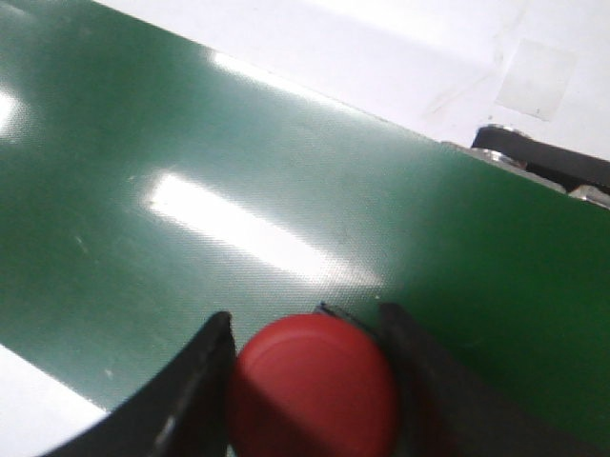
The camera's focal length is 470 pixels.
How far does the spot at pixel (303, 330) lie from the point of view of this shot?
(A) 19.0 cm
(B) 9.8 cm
(B) 9.8 cm
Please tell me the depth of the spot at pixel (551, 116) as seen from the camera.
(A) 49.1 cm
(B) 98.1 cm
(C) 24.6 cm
(C) 24.6 cm
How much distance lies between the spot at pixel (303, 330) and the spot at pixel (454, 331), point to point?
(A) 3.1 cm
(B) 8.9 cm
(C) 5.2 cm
(B) 8.9 cm
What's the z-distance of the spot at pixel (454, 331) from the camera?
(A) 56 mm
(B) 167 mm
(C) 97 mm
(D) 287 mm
(B) 167 mm
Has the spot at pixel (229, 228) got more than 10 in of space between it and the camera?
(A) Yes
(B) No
(B) No
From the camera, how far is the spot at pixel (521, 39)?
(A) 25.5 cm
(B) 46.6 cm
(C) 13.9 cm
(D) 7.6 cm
(A) 25.5 cm
